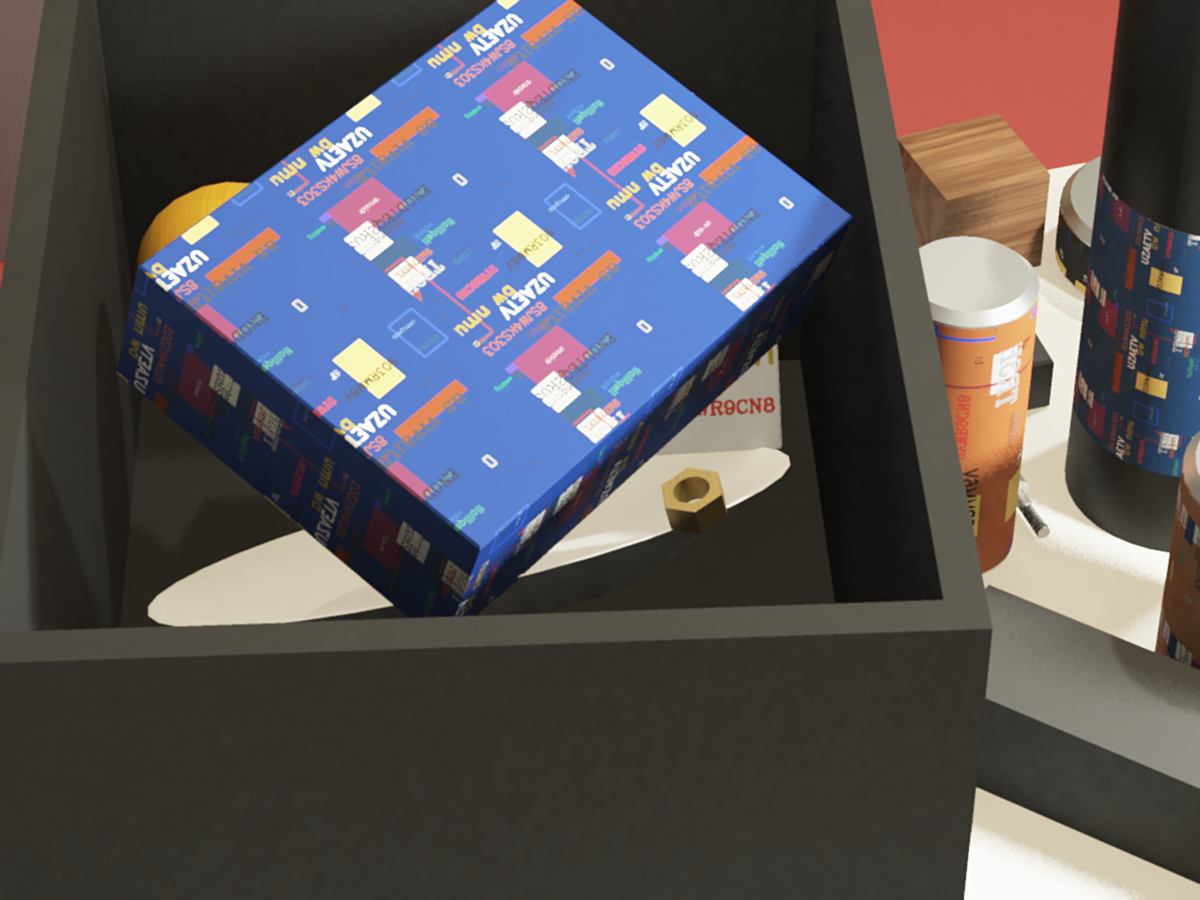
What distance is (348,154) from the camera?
41.99 inches

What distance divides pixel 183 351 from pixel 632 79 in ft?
0.627

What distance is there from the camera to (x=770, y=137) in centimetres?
129.9

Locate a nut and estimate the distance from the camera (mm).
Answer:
[690, 490], 1080 mm

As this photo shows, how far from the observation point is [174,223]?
119.5 centimetres

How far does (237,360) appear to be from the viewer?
3.329 feet

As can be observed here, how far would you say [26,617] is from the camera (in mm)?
1010

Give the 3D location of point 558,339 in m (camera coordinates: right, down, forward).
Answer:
(-0.013, -0.035, 1.043)

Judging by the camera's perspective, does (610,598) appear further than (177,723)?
Yes

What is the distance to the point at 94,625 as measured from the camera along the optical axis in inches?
46.32

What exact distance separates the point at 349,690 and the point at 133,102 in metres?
0.403

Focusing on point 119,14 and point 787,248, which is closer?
point 787,248

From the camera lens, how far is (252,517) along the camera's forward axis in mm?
1301

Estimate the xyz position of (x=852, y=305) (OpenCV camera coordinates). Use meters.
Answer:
(0.090, -0.051, 1.166)

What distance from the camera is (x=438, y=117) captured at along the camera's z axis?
42.72 inches

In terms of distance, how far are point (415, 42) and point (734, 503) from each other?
267 mm

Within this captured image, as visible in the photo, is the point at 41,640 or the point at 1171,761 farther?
the point at 1171,761

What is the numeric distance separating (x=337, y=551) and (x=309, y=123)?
29.3 cm
